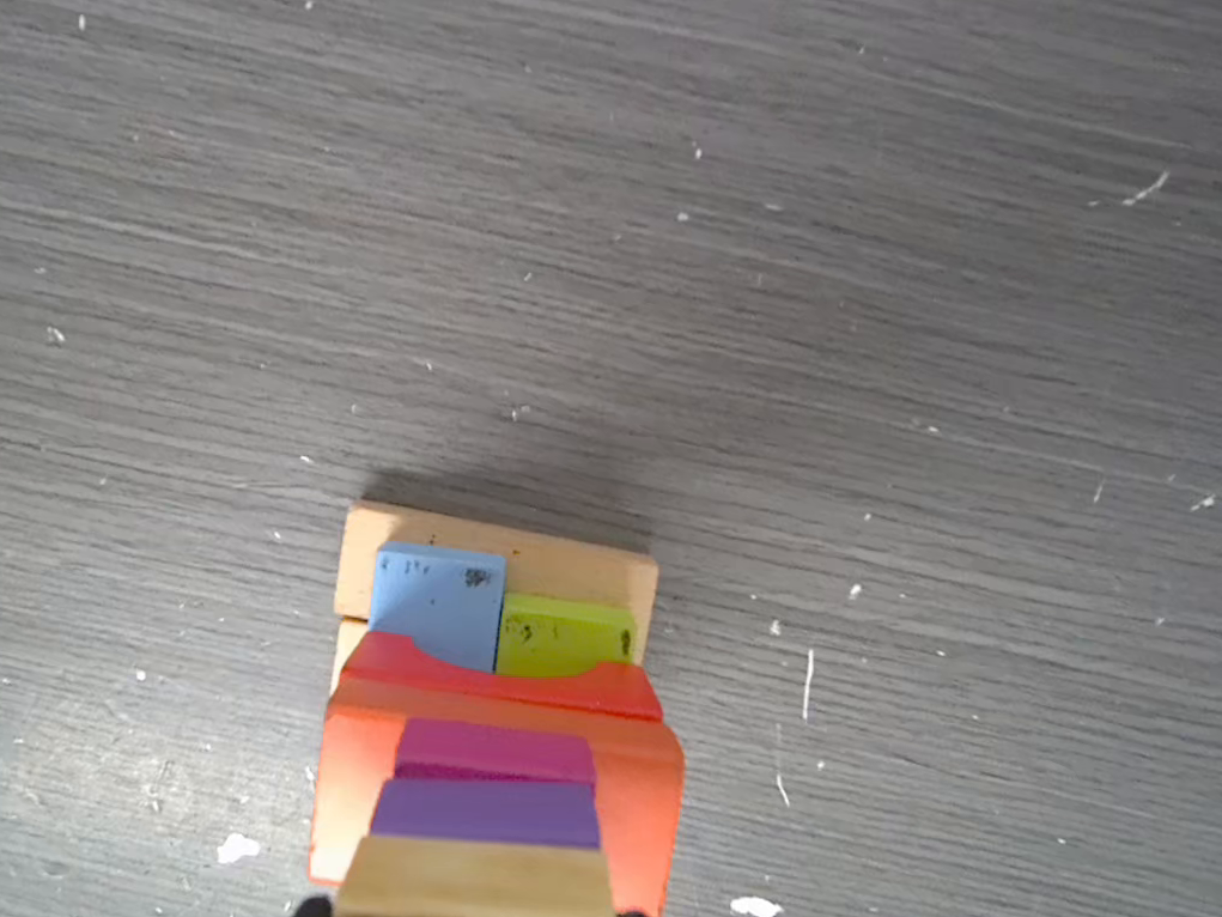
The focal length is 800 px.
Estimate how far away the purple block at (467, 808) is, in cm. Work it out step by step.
Actual size ≈ 2.9 cm
Edge pixels: (379, 803), (596, 817)
Size in the image = √((596 - 379)² + (817 - 803)²) = 217 px
Depth = focal length × actual size / size in the image = 800 × 2.9 / 217 = 10.7 cm
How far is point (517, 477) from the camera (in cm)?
20.2
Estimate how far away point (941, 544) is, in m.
0.200
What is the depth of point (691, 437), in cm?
19.9
